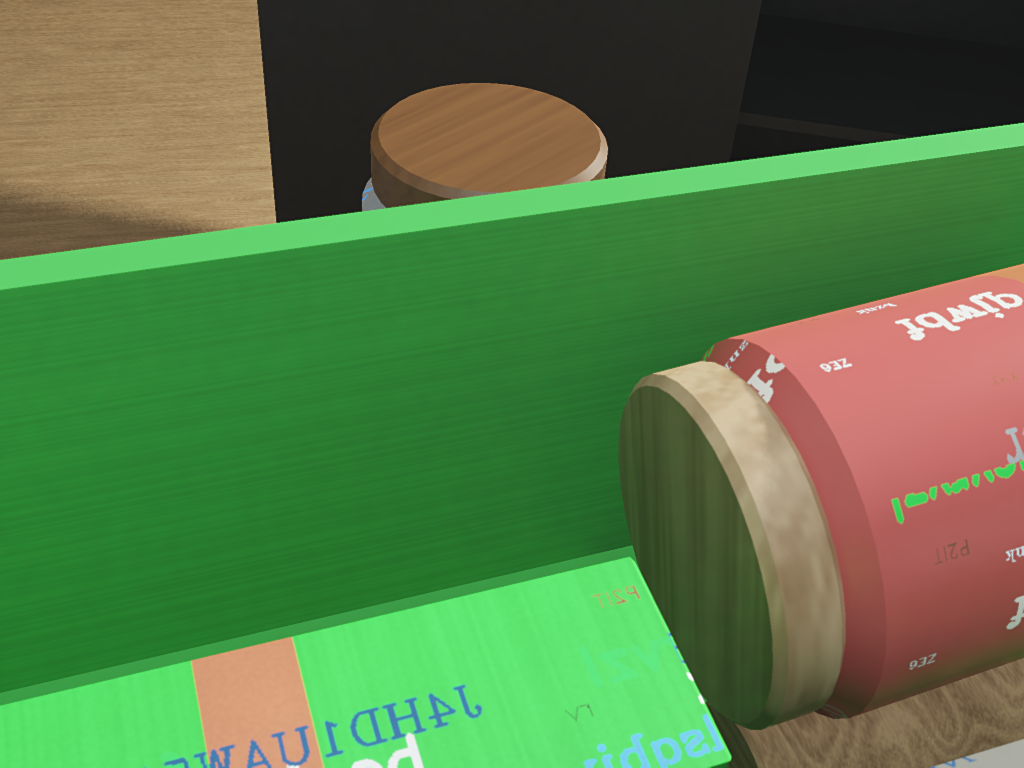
[request] Point x=493, y=427 and the jar near x=838, y=502: which one is nearer to the camera?
(A) point x=493, y=427 (B) the jar near x=838, y=502
[reply] B
[request] How far does the camera sit from point x=886, y=91?
(A) 106.1 cm (B) 231.3 cm
[reply] A
[request] How far from the camera would you say point x=993, y=265 is?
(A) 30.8 cm (B) 56.7 cm
[reply] A
[request] So how far away from us is point x=143, y=665 in this picture?
(A) 29.3 cm (B) 50.6 cm
[reply] A
[request] Distance between the jar near x=838, y=502 and point x=143, y=665 please
(A) 18.0 cm (B) 37.9 cm (C) 79.9 cm
[reply] A
